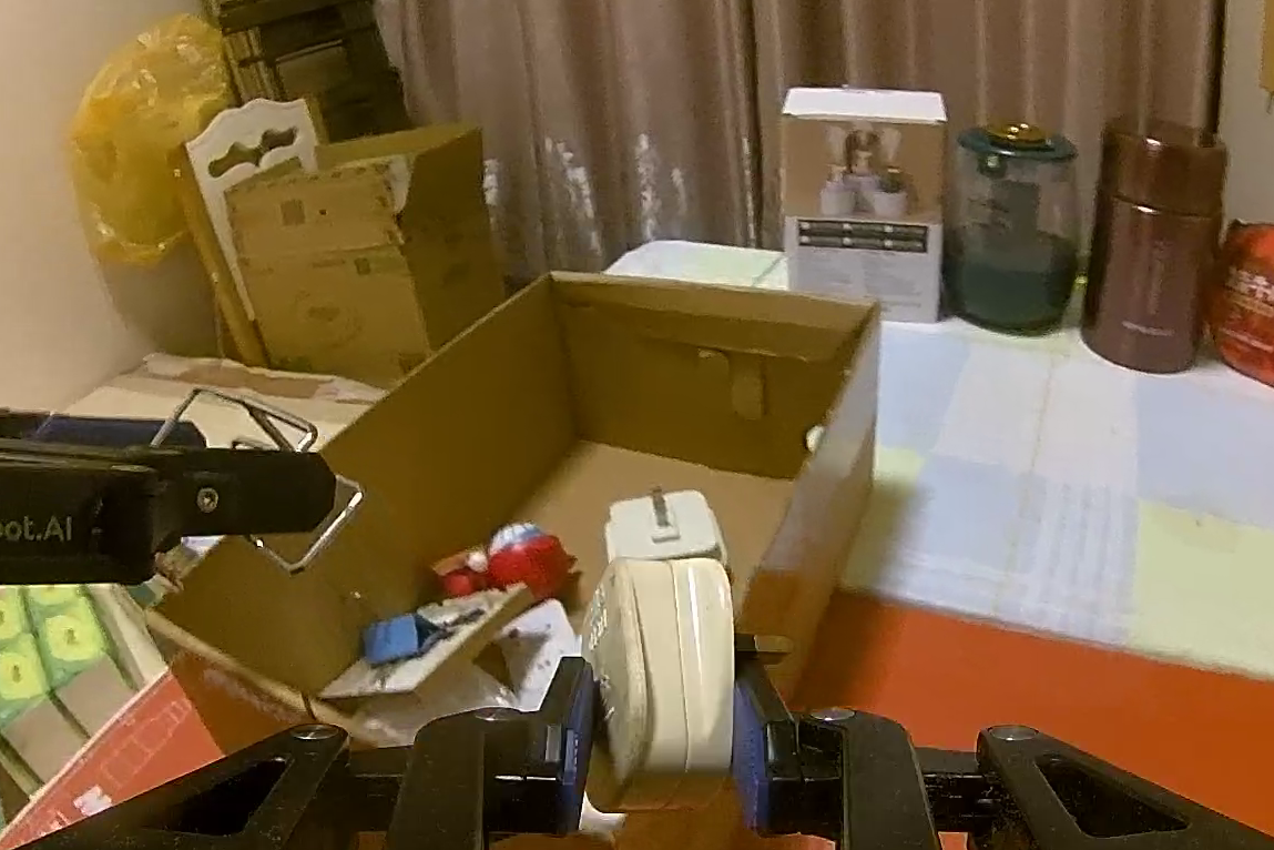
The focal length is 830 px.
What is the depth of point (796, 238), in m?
0.68
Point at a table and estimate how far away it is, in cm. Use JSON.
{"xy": [1106, 444], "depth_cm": 52.9}
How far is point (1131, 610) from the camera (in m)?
0.41
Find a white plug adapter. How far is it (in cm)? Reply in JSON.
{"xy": [662, 527], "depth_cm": 45.5}
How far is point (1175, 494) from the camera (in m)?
0.48
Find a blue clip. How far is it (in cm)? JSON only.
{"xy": [395, 636], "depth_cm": 39.4}
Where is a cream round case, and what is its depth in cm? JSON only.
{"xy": [668, 665], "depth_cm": 13.3}
